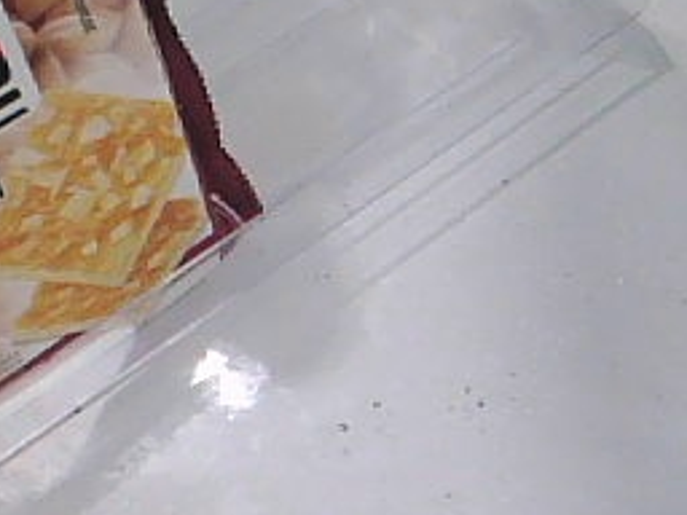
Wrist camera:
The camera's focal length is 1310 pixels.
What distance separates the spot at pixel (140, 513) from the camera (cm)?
36.1 centimetres

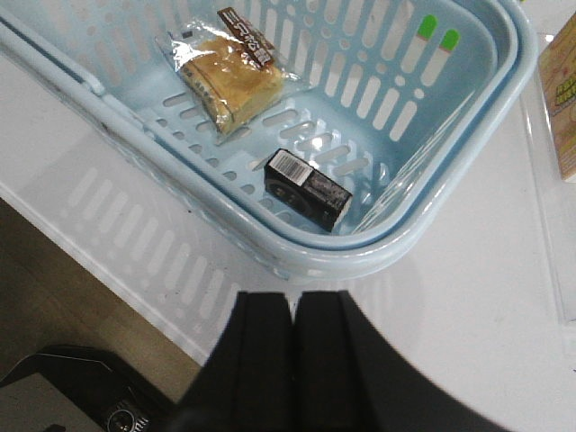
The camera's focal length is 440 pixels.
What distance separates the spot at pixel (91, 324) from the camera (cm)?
110.5 centimetres

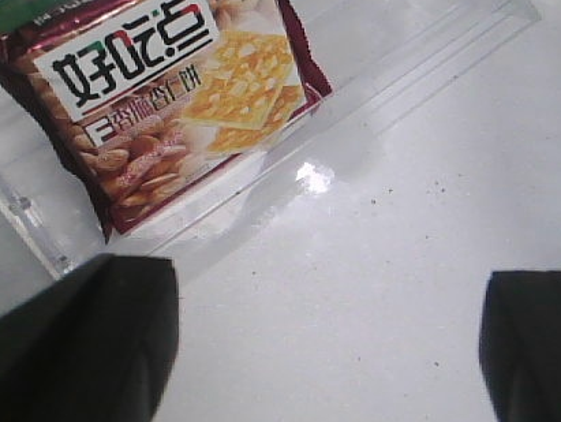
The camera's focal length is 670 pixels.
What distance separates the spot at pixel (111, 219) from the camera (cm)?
35.4 centimetres

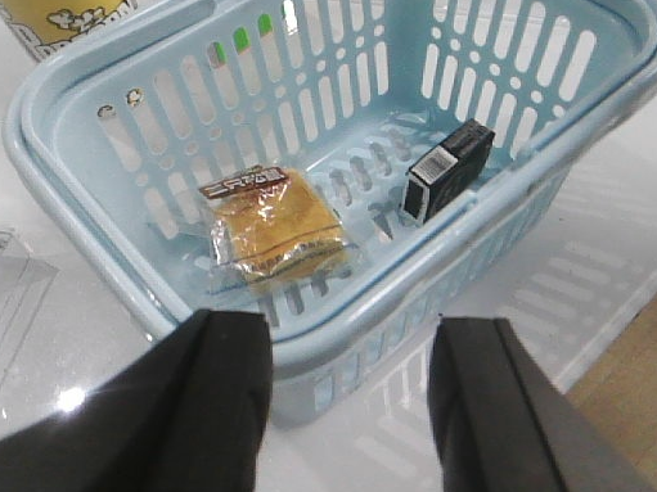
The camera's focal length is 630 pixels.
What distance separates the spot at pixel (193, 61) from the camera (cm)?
38.2 centimetres

